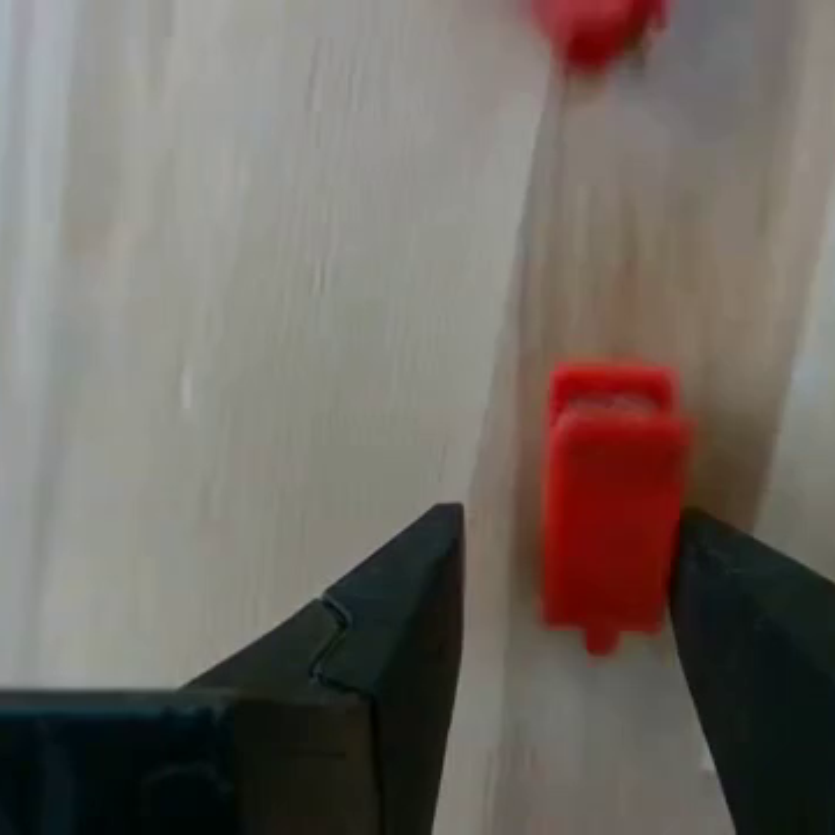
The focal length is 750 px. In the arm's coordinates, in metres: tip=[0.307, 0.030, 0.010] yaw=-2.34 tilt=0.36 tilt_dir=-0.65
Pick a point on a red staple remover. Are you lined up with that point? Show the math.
Red staple remover: at (620, 432)
Going straight down, the gripper lands at: (568, 556)
Offset right in the picture ≈ 0.006 m
Offset up in the picture ≈ 0.018 m
Picture right, in the arm's axes = (cos(yaw), sin(yaw)) = (cos(-2.34), sin(-2.34)) = (-0.696, -0.718)
Picture up, in the arm's axes = (-sin(yaw), cos(yaw)) = (0.718, -0.696)
Move = offset right × picture right + offset up × picture up = 0.006 × (-0.696, -0.718) + 0.018 × (0.718, -0.696) = (0.009, -0.017) m
Target = tip + move = (0.307, 0.030) + (0.009, -0.017) = (0.316, 0.013) m
Length of the move = √(0.009² + (-0.017)²) = 0.019 m
Lined up (within 0.02 m)? 0.019 < 0.02, so yes
